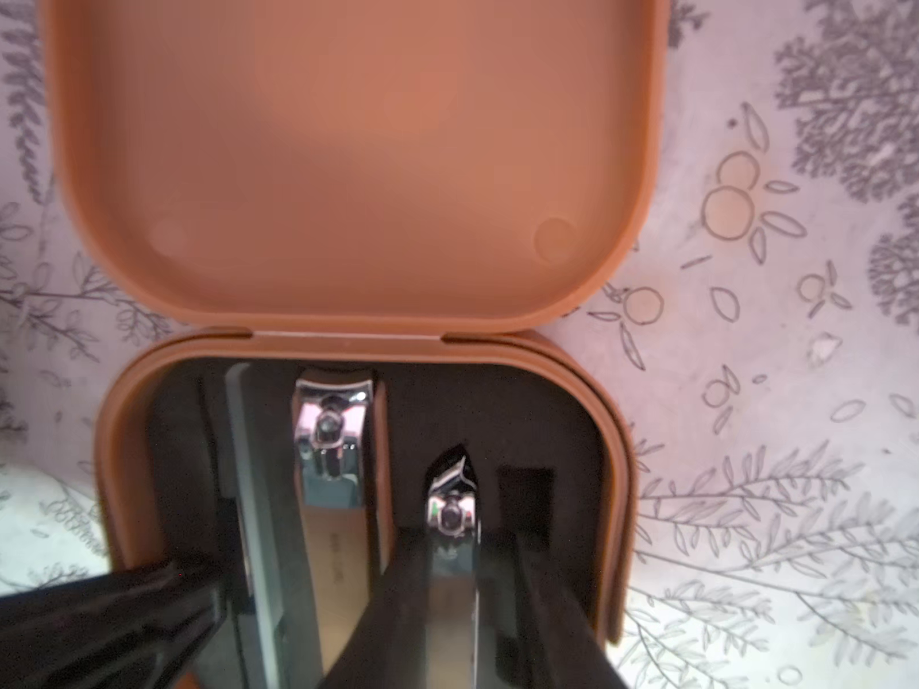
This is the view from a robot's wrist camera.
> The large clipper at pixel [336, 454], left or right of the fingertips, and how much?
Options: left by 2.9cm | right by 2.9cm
left by 2.9cm
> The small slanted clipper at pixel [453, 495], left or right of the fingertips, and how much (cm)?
Left by 0.4cm.
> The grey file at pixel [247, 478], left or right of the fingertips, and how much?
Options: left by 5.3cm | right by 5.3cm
left by 5.3cm
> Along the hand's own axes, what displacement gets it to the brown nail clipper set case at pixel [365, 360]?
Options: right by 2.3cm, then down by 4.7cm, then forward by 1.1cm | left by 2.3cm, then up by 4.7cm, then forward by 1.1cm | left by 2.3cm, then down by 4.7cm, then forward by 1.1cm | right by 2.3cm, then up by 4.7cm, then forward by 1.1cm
left by 2.3cm, then up by 4.7cm, then forward by 1.1cm
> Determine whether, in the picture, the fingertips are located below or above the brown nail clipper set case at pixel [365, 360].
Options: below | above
below
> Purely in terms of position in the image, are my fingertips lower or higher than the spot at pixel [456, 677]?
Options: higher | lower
higher
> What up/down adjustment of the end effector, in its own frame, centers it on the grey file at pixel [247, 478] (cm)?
Up by 2.0cm.
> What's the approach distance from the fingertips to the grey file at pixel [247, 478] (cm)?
0.5cm.
